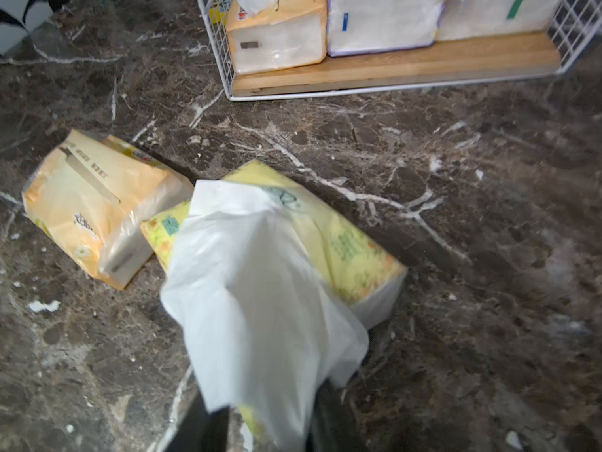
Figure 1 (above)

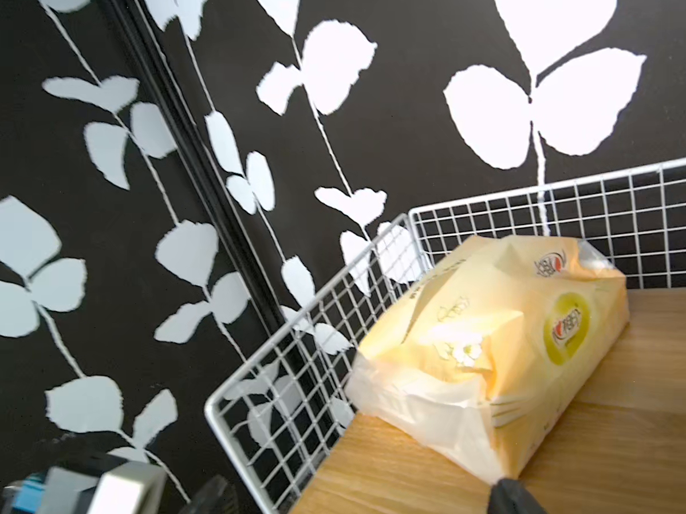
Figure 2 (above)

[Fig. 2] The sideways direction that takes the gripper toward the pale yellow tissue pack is right.
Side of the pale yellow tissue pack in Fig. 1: left.
